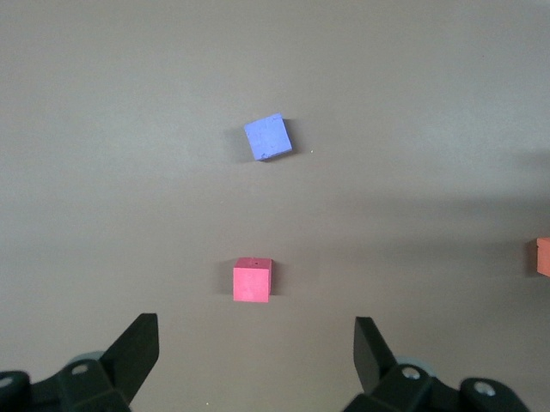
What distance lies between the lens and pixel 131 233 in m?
0.613

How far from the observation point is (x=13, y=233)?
2.039 feet

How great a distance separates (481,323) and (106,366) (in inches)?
26.51

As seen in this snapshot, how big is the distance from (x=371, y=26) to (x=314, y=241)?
0.377 metres

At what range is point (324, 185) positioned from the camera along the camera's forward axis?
587 mm

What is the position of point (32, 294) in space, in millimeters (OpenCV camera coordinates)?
(-474, 165, 637)

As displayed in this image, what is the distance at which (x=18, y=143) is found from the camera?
59.9cm

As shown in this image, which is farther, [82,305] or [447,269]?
[82,305]

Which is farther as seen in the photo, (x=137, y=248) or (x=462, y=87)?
(x=137, y=248)

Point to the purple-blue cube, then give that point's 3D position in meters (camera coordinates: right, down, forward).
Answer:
(267, 138), at (-0.016, -0.111, 0.519)

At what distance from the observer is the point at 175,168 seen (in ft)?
1.947

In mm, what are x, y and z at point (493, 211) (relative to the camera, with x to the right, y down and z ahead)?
(379, 3, 579)

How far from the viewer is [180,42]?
0.565 m

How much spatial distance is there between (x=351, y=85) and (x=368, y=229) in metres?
0.251

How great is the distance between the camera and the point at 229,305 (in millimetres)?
623

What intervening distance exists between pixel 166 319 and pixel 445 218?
547 mm

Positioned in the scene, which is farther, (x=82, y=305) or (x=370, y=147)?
(x=82, y=305)

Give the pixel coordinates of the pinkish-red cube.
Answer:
(253,280)

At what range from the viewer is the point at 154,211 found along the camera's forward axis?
60.5cm
